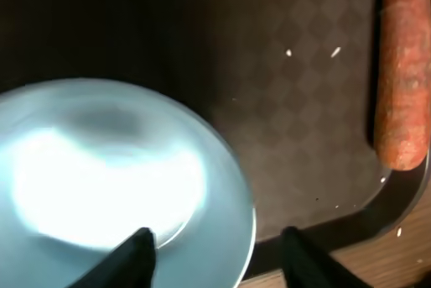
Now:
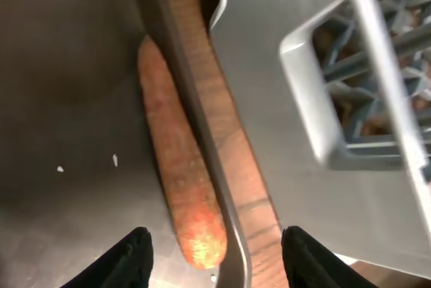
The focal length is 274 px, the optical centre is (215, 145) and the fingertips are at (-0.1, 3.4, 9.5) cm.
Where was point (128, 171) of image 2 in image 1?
[342, 64]
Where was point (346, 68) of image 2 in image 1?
out of view
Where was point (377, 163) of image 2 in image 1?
out of view
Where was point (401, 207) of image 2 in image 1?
out of view
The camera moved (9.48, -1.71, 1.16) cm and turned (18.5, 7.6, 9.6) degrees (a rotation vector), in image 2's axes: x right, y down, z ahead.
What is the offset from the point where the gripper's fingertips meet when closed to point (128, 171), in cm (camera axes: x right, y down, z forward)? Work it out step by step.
Match in image 1: (342, 64)
Lens distortion: small
Without the rotation = (342, 64) rotated by (-18.5, -7.6, -9.6) degrees = (289, 141)
Disparity in x = 289 − 128 = 161 px
Pixels from centre = 289 − 215 = 74 px
Depth = (focal length × move right − pixels from centre × move ahead) / disparity = (274 × 9.48 − 74 × 1.16) / 161 = (2597.52 − 85.84) / 161 = 2511.68 / 161 = 15.6 cm
Right of the camera = (x − centre x) × depth / focal length = (128 − 215) × 15.6 / 274 = -5.0 cm
Down from the camera = (y − centre y) × depth / focal length = (171 − 145) × 15.6 / 274 = 1.5 cm
Offset = (right, down, depth) − fingertips = (-5.0, 1.5, 15.6) − (-0.1, 3.4, 9.5) = (-4.9, -1.9, 6.1) cm
Between the fingers? no
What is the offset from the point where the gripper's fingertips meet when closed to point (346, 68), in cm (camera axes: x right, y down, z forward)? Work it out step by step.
Match in image 1: out of view, so can't triangulate
Depth by eye ≈ 16.7 cm
Right of the camera = (x − centre x) × depth / focal length = (346 − 215) × 16.7 / 274 = 8.0 cm
Down from the camera = (y − centre y) × depth / focal length = (68 − 145) × 16.7 / 274 = -4.7 cm
Offset = (right, down, depth) − fingertips = (8.0, -4.7, 16.7) − (-0.1, 3.4, 9.5) = (8.1, -8.1, 7.2) cm
Between the fingers? no
